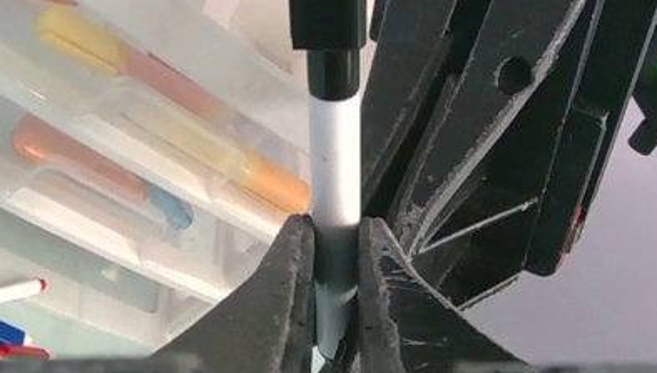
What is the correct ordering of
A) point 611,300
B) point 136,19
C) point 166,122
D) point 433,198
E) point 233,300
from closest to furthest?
point 233,300
point 433,198
point 136,19
point 166,122
point 611,300

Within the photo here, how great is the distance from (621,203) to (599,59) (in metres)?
0.54

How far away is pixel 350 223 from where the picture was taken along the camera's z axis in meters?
0.14

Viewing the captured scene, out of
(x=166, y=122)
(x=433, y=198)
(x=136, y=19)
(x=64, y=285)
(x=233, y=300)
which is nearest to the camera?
(x=233, y=300)

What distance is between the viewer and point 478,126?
16.1 centimetres

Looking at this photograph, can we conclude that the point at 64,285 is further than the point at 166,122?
Yes

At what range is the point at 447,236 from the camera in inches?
6.89

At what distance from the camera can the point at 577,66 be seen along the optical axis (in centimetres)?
17.2

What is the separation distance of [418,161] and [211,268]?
312mm

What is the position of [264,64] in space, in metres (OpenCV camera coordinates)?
(-0.029, -0.058, 0.338)

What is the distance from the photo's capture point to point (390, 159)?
164mm

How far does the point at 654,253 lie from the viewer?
0.69m

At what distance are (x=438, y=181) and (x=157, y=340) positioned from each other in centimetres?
37.6

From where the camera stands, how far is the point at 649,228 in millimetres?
683

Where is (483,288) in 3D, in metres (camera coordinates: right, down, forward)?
(0.042, 0.027, 0.195)

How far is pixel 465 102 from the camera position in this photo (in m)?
0.16

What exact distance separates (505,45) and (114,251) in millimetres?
307

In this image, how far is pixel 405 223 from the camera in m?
0.16

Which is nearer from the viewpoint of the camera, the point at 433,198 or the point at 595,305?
the point at 433,198

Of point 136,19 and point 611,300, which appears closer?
point 136,19

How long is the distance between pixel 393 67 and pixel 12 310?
343 mm

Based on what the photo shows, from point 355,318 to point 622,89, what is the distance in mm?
97

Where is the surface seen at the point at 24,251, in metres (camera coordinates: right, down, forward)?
(-0.189, 0.040, 0.454)
